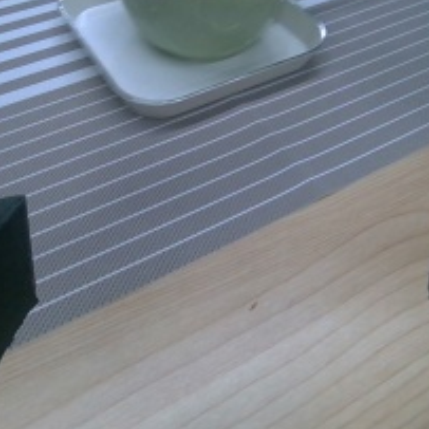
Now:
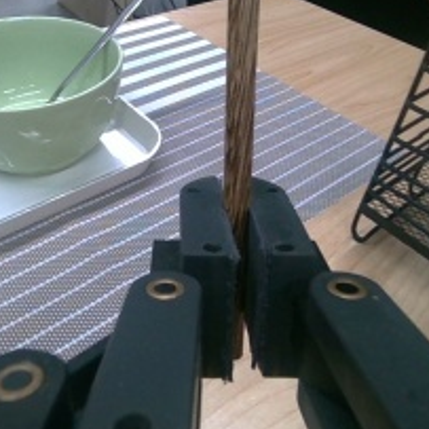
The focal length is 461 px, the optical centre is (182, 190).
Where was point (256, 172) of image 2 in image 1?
[415, 74]
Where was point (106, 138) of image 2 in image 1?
[265, 31]
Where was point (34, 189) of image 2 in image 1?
[204, 73]
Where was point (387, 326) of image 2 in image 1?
on the gripper
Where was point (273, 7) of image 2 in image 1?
out of view
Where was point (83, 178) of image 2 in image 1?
[247, 67]
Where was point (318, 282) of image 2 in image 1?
on the gripper
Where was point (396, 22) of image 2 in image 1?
out of view
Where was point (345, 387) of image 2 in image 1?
on the gripper
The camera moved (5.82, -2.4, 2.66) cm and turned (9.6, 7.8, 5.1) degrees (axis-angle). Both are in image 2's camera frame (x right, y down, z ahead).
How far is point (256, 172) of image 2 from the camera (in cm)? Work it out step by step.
Match in image 1: (415, 74)
Lens distortion: small
Corrected for the turn = (415, 74) rotated by (-9.6, -7.8, -5.1) degrees = (329, 142)
Parallax in x = 329 - 256 = 73 px
Pixels from centre = 329 - 182 = 147 px
Depth = (focal length × move right - pixels from centre × move ahead) / parallax = (461 × 5.82 - 147 × 2.66) / 73 = (2683.02 - 391.02) / 73 = 2292 / 73 = 31.4 cm
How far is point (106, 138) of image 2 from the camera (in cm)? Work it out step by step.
Match in image 1: (265, 31)
Lens distortion: small
Corrected for the turn = (265, 31) rotated by (-9.6, -7.8, -5.1) degrees = (189, 111)
Parallax in x = 189 - 106 = 83 px
Pixels from centre = 189 - 182 = 7 px
Depth = (focal length × move right - pixels from centre × move ahead) / parallax = (461 × 5.82 - 7 × 2.66) / 83 = (2683.02 - 18.62) / 83 = 2664.4 / 83 = 32.1 cm
